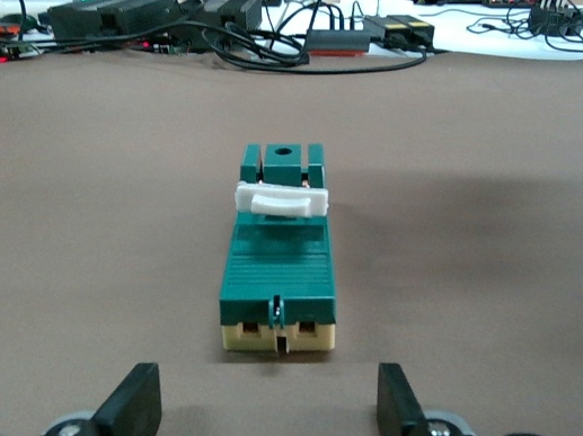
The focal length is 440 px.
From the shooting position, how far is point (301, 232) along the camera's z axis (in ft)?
0.634

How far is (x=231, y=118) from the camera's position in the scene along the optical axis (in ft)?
1.340

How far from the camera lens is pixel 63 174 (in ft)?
1.034

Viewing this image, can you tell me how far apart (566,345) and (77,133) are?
0.386 m

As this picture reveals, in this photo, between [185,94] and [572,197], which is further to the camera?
[185,94]

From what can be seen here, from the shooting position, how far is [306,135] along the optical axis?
37.2 cm

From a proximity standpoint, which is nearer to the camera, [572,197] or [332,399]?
[332,399]

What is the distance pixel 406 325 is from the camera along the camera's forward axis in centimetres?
18.6

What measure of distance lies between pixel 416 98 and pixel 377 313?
1.081ft

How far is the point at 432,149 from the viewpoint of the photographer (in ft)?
1.136

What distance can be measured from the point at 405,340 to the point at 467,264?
6.6 cm

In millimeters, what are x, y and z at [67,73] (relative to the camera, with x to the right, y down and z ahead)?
(-278, -179, 553)

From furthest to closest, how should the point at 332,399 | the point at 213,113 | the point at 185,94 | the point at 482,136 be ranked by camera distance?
the point at 185,94
the point at 213,113
the point at 482,136
the point at 332,399

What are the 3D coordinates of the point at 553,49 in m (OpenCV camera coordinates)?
(0.424, -0.274, 0.700)

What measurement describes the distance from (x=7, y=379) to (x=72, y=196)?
147 millimetres

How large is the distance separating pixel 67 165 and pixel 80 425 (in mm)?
262

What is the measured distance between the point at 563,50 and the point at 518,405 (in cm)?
71.9

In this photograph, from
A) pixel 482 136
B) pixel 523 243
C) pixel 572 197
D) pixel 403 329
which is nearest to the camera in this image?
pixel 403 329

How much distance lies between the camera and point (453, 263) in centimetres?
22.2

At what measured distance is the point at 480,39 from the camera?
75.7 cm

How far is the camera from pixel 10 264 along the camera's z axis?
0.227 m

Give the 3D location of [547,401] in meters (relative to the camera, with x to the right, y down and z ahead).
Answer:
(0.092, 0.066, 0.152)

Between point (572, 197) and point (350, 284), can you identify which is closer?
point (350, 284)
